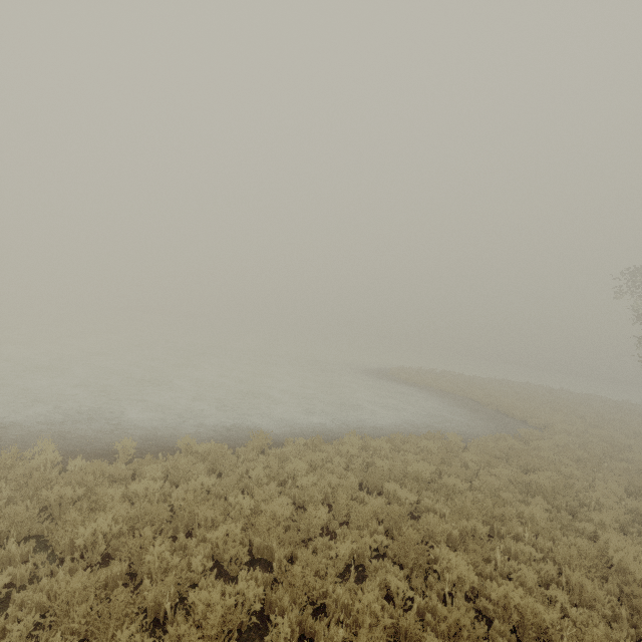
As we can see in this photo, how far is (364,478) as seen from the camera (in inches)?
354

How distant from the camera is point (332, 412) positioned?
1576 centimetres

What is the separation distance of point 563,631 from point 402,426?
34.0 ft

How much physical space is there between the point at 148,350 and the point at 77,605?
23243 millimetres

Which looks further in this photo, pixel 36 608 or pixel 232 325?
pixel 232 325

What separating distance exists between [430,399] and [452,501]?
14.3 metres

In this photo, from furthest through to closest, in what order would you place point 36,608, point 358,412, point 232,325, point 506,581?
point 232,325 → point 358,412 → point 506,581 → point 36,608

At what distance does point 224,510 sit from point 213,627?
2660 mm

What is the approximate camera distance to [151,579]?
16.5ft

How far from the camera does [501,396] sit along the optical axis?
24047 millimetres

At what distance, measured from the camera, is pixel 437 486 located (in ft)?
29.6

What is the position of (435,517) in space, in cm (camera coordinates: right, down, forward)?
(250, 427, 698)

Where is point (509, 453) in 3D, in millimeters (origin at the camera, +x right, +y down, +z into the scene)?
(7072, 4998, 12070)

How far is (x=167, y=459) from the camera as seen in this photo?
8781 mm

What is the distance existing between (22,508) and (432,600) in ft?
22.6

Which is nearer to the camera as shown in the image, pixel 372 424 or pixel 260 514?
pixel 260 514

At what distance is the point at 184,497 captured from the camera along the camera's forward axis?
6781 mm

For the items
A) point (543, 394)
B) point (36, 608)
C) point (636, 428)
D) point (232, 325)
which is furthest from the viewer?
point (232, 325)

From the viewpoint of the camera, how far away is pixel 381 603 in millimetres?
4883

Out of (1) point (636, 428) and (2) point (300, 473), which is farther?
(1) point (636, 428)
